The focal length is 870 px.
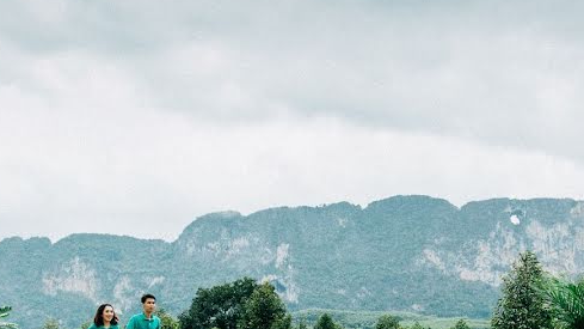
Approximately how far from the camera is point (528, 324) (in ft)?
188

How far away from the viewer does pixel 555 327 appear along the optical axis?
11907 millimetres

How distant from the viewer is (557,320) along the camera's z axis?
11408 mm

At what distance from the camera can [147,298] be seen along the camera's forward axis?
1292 centimetres

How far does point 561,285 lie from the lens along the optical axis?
1124 cm

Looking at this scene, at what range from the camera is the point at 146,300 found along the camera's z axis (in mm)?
13150

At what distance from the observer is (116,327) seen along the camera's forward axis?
14.1m

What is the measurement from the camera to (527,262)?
65542 millimetres
